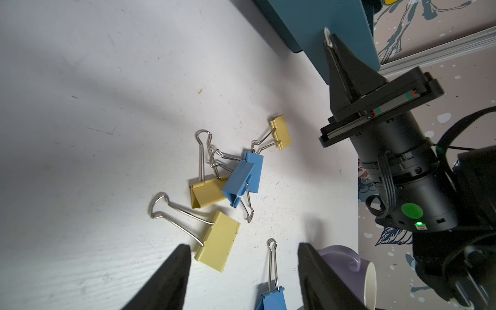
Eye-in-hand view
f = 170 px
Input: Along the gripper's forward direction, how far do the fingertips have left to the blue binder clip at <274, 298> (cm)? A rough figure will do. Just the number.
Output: 7
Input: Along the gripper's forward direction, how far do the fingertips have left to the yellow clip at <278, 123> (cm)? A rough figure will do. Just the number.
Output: 22
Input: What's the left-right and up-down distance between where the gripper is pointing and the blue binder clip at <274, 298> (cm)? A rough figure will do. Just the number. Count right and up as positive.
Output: (4, -21)
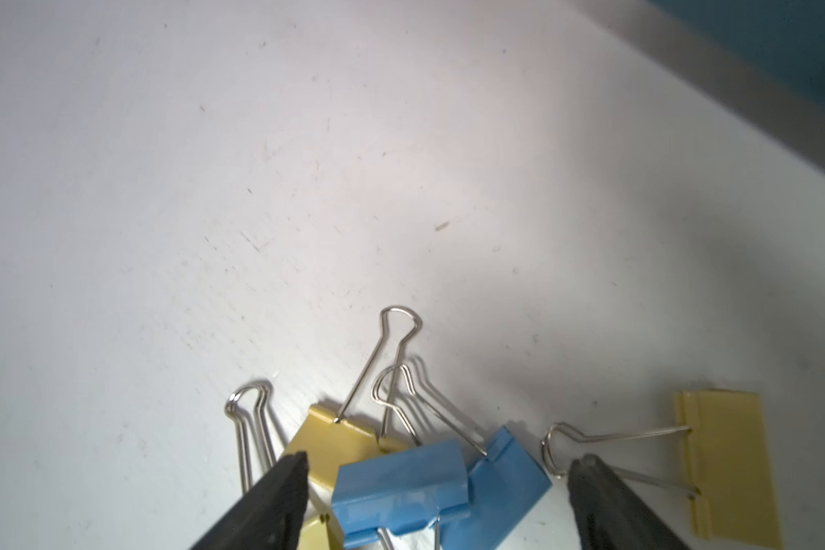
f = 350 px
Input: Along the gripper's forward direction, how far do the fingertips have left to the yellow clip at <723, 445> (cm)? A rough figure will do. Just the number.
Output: 3
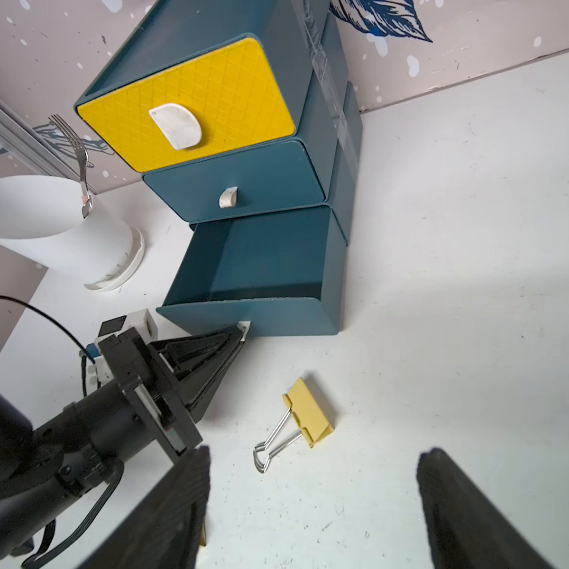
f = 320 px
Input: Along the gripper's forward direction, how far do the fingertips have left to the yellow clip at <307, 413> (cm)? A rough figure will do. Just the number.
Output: 15
